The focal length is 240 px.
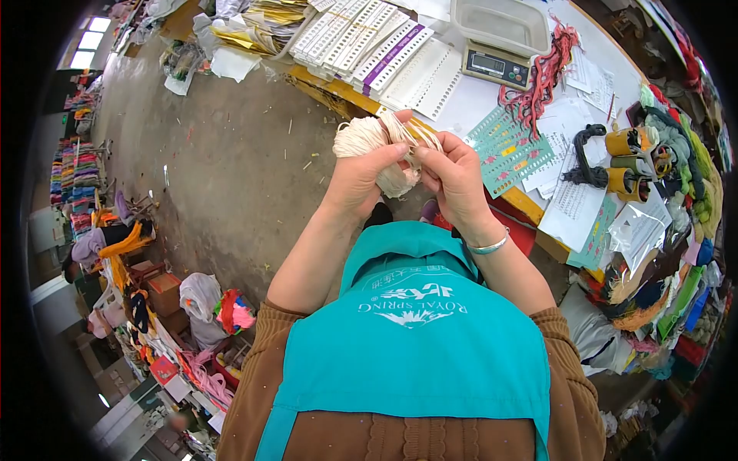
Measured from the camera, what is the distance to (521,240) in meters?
0.770

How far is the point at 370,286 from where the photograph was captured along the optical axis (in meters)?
0.301

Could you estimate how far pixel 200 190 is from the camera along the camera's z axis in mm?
1576

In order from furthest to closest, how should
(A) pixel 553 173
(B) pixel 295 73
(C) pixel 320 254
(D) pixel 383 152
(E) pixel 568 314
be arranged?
(E) pixel 568 314
(B) pixel 295 73
(A) pixel 553 173
(C) pixel 320 254
(D) pixel 383 152

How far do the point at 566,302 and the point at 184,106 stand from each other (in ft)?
11.823

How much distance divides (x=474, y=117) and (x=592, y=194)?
470 millimetres

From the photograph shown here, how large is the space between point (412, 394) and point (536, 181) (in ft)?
2.144

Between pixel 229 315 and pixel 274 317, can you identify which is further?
pixel 229 315

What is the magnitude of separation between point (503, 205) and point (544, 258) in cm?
71.6

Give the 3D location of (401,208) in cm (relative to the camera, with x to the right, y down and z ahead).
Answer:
(10.6, -9.8, 134.0)

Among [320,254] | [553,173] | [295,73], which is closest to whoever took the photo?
[320,254]

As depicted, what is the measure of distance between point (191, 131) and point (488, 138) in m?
2.368

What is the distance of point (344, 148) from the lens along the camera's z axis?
0.260 m

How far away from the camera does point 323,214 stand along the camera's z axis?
27.7 cm

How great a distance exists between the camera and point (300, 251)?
0.298 meters

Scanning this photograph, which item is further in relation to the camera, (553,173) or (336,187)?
(553,173)

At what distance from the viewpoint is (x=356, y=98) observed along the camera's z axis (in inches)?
24.49

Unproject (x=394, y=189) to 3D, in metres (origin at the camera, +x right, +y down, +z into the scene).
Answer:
(0.017, -0.049, 0.319)

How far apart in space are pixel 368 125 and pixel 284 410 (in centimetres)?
29.9

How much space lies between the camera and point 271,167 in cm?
141.5

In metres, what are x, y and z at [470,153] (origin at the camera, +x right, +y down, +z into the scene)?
(0.105, -0.086, 0.261)

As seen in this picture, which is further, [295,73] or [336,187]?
[295,73]

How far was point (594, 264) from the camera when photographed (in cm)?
57.8
